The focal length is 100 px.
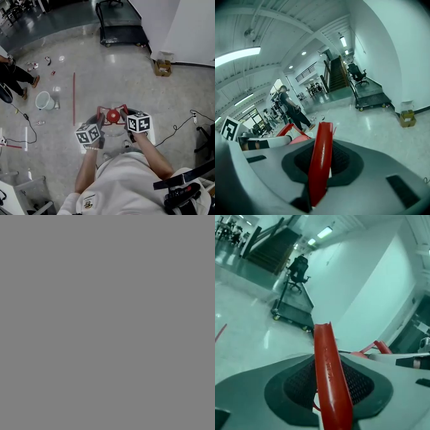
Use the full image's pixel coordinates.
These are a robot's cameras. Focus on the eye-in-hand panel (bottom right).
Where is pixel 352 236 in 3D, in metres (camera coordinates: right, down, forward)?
(0.834, -2.328, 1.951)

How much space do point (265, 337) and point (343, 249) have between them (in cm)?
270.1

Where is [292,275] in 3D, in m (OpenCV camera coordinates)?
(-0.901, -1.384, 2.592)

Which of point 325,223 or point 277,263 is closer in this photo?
point 325,223

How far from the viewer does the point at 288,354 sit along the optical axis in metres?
1.313

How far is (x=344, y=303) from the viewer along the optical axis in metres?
1.528

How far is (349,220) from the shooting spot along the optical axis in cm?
163.6

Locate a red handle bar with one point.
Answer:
(330, 387)

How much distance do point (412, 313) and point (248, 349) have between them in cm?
402.8

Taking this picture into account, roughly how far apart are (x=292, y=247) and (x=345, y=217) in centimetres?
202.7

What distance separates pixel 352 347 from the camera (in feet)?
6.715

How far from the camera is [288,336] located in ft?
5.185

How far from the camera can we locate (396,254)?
44.34 inches

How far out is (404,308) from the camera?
6.973 ft

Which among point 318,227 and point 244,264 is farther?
point 318,227

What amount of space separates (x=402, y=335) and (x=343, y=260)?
2.969 meters

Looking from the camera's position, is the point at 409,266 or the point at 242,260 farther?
the point at 242,260

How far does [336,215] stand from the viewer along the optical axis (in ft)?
5.398
